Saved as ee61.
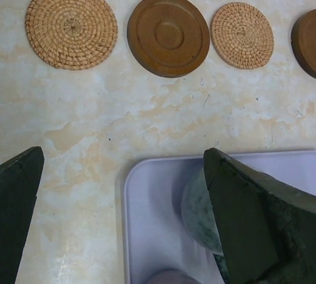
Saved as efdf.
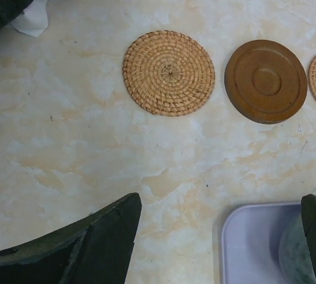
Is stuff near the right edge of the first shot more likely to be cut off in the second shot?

Yes

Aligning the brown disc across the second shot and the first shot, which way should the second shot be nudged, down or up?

Up

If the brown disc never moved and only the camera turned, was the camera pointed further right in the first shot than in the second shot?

Yes

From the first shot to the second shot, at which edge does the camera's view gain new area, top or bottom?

Top

